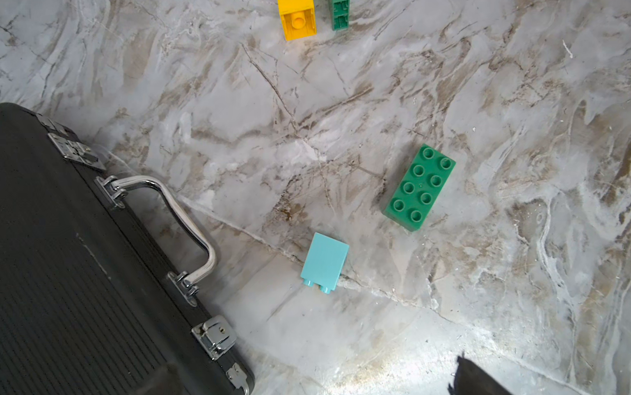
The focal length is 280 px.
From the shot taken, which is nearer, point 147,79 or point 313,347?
point 313,347

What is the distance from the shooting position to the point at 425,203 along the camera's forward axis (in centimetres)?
22.8

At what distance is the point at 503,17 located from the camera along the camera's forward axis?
0.28m

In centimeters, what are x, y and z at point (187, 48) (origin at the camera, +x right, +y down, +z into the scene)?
(-13.2, -14.2, 29.6)

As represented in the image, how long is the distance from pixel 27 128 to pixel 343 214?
0.874 feet

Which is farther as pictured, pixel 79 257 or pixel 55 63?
pixel 55 63

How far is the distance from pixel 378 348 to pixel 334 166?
0.513ft

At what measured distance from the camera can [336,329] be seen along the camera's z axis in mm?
236

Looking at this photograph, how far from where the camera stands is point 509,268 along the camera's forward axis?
0.770ft

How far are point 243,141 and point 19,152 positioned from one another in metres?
0.17

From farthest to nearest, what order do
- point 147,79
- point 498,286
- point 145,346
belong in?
point 147,79 → point 498,286 → point 145,346

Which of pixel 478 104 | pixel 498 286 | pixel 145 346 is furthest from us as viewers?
pixel 478 104

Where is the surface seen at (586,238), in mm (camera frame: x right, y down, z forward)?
(233, 33, 234)

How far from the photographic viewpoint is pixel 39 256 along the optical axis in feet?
0.65

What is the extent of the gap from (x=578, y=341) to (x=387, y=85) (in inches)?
10.39

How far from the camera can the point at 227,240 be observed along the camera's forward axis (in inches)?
10.14

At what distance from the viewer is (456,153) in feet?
0.84

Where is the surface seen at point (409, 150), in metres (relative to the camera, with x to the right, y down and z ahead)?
(0.088, -0.039, 0.260)

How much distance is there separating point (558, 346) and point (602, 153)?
0.532 feet

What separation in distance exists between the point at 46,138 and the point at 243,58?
7.11 inches

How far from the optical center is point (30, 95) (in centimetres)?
30.0

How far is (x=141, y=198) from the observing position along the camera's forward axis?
0.889 ft

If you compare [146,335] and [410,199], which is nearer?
[146,335]
